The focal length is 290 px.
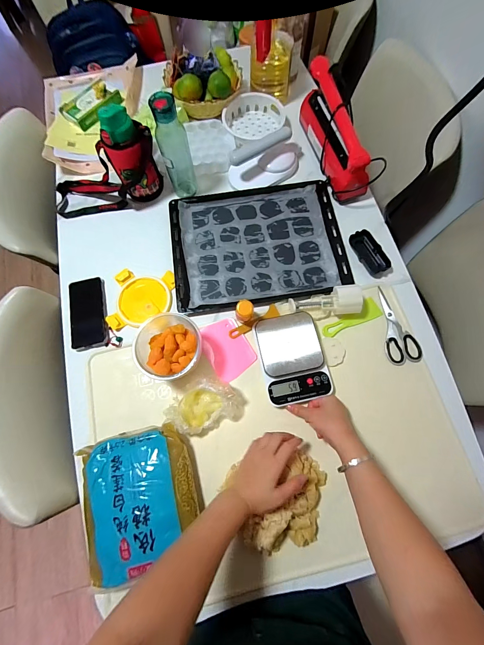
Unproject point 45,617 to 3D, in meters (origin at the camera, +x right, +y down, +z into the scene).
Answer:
(-0.720, 1.080, 1.073)

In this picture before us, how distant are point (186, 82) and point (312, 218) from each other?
1.501ft

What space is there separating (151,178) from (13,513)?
0.707 metres

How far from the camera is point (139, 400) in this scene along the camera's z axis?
1.975ft

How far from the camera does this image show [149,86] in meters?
0.932

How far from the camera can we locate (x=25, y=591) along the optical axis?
3.568 feet

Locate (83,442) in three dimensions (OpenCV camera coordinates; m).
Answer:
(-0.311, 0.236, 0.574)

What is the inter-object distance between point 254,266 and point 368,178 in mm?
328

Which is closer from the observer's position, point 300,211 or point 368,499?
point 368,499

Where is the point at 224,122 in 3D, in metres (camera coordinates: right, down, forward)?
(-0.046, -0.529, 0.774)

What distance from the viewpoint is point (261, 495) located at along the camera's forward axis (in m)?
0.453

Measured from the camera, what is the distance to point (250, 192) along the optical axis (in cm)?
75.0

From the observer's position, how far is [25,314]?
1.999 feet

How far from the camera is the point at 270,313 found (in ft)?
2.108

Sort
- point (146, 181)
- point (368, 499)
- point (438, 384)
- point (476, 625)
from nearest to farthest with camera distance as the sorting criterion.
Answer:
point (476, 625), point (368, 499), point (438, 384), point (146, 181)

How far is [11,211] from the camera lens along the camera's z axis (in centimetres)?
67.0

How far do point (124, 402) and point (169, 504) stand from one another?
0.703ft

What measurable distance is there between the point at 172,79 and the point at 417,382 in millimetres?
956

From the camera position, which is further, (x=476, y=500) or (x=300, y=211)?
(x=300, y=211)

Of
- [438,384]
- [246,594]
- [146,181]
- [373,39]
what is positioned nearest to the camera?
[246,594]

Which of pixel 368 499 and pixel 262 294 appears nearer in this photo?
pixel 368 499

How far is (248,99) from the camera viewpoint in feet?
2.649

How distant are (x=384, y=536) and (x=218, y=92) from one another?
946mm
